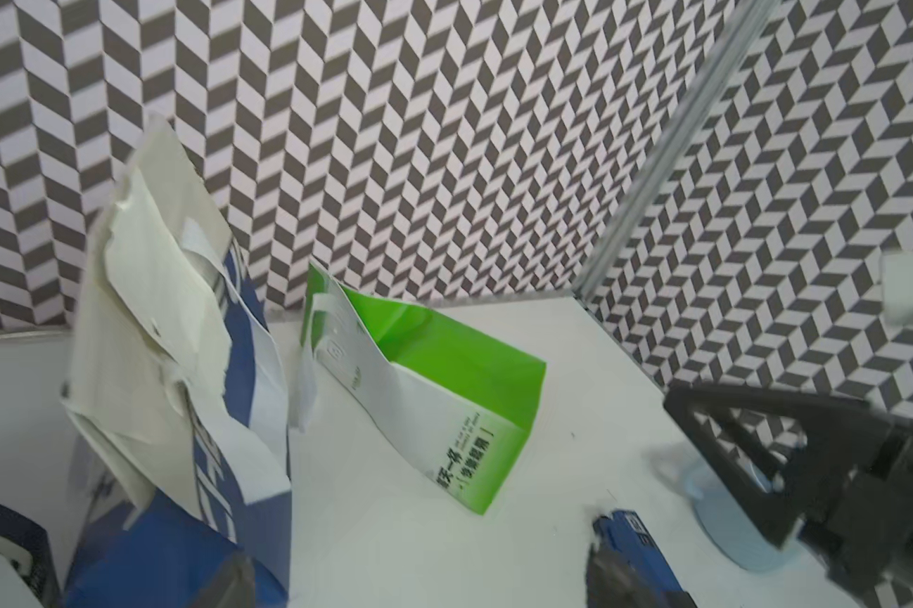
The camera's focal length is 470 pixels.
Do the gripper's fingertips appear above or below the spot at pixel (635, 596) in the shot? In the shot, the gripper's fingertips are above the spot at pixel (635, 596).
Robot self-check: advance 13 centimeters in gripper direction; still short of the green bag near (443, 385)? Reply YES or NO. YES
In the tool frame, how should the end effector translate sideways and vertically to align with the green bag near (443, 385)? Shift 0.041 meters right and 0.167 meters down.
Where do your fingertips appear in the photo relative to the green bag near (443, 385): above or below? The fingertips appear below the green bag near (443, 385) in the photo.
